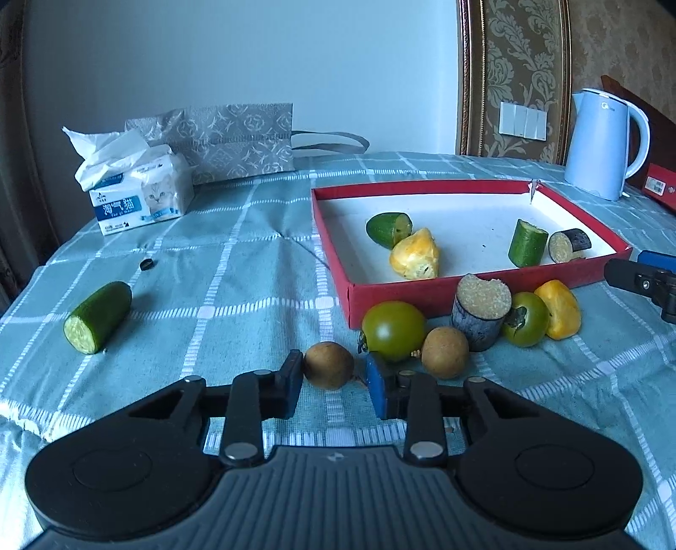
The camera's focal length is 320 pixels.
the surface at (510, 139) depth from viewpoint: 0.706m
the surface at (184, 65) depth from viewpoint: 0.587m
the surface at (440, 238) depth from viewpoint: 0.295m
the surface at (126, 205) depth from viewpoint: 0.340m
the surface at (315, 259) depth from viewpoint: 0.274m
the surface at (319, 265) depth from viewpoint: 0.265m
